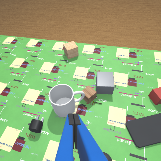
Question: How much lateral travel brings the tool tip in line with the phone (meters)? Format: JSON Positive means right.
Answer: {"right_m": 0.249}

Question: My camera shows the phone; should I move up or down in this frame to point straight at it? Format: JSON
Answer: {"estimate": "down"}

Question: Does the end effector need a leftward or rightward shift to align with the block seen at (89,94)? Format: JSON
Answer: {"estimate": "right"}

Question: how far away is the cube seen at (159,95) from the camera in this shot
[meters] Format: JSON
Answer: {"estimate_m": 0.415}

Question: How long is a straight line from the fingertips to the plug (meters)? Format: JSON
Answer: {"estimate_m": 0.269}

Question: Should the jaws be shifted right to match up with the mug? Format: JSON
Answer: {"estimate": false}

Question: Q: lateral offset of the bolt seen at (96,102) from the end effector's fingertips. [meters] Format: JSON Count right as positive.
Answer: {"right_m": 0.102}

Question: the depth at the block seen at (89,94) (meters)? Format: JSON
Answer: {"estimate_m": 0.446}

